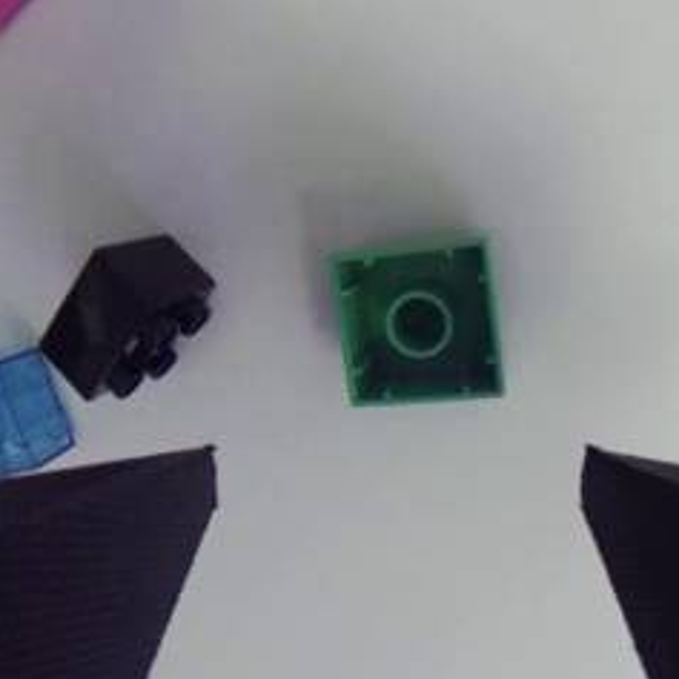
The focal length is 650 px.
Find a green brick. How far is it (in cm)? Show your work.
Position in the image: (411, 287)
Endpoints: (407, 245), (426, 399)
Apparent size = √((426 − 407)² + (399 − 245)²) = 155 px
Real size ≈ 3.3 cm
Distance from the camera = focal length × real size ÷ apparent size = 650 × 3.3 ÷ 155 = 13.8 cm
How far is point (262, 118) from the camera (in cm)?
14.9
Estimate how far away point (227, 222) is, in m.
0.155
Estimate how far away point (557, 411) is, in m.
0.150
